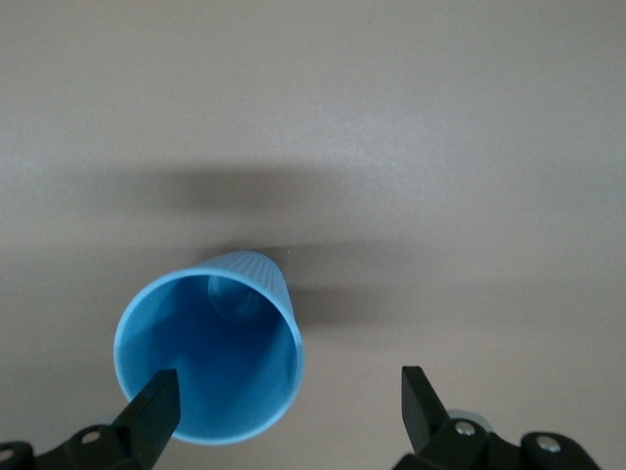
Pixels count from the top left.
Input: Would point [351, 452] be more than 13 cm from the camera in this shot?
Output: yes
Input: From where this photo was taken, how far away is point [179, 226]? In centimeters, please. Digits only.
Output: 25.9
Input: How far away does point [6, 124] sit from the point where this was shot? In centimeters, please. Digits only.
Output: 24.5
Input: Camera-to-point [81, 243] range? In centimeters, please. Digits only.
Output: 26.0
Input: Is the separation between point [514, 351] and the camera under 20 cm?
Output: no
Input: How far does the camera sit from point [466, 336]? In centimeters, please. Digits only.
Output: 27.8
